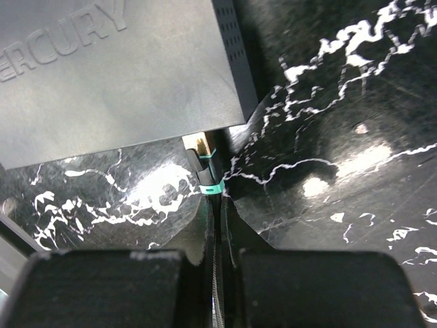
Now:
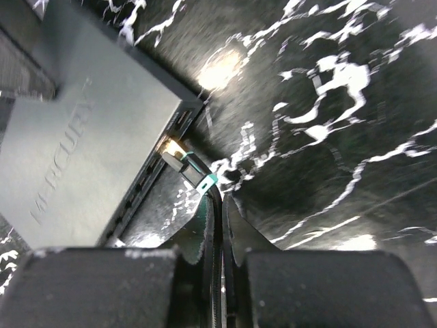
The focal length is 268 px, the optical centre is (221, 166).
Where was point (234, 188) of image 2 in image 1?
[372, 73]
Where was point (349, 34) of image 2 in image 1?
out of view
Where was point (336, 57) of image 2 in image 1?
out of view
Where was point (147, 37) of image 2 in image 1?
out of view
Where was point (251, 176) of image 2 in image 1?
[409, 47]
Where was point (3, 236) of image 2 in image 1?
[30, 175]
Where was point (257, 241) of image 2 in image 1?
on the gripper
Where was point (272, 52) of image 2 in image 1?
out of view
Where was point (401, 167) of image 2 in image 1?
out of view
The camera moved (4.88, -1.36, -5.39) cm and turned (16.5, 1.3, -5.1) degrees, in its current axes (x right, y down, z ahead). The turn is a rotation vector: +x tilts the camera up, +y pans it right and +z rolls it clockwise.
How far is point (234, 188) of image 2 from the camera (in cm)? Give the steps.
Match in image 1: (372, 73)
Lens distortion: small
Without the rotation = (372, 73) rotated by (-16.5, -1.3, 5.1) degrees = (361, 167)
Disparity in x = 361 - 234 = 127 px
Pixels from centre = 361 - 221 = 140 px
Depth = (focal length × move right - pixels from centre × move ahead) / disparity = (268 × 4.88 - 140 × (-5.39)) / 127 = (1307.84 - (-754.6)) / 127 = 2062.44 / 127 = 16.2 cm
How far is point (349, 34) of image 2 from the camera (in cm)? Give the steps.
Match in image 1: out of view, so can't triangulate
Depth ≈ 12.5 cm
